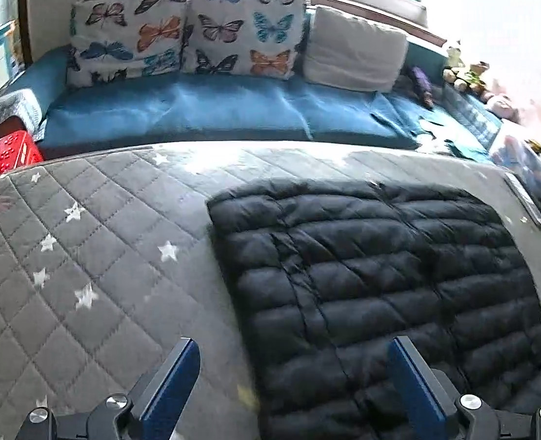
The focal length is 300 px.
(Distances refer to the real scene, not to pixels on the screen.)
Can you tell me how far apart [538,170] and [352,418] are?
5.373 feet

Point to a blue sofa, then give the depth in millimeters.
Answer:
(204, 111), 1091 millimeters

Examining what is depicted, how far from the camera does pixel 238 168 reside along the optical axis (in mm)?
425

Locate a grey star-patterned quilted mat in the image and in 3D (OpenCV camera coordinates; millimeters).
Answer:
(63, 272), at (-233, 50, 273)

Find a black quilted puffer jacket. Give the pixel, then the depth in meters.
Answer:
(385,292), 0.277 meters

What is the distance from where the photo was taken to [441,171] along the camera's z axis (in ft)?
1.75

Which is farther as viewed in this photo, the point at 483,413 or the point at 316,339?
the point at 316,339

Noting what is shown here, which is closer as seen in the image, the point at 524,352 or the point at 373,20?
the point at 524,352

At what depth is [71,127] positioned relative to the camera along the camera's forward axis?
91.3cm

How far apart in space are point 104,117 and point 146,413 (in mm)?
1189

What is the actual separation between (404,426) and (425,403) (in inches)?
7.08

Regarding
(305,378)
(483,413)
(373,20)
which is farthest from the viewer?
(373,20)

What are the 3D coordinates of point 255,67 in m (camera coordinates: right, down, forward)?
(-0.084, -0.772, 1.376)

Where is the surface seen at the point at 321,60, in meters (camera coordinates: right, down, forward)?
(0.258, -0.881, 1.466)

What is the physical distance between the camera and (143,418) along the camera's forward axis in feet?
0.21

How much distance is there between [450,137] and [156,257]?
1611 millimetres

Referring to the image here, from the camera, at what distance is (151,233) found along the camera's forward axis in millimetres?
329

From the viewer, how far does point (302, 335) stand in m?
0.24

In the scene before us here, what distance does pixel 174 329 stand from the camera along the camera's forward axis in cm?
26.0

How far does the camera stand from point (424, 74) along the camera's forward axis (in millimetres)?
1655
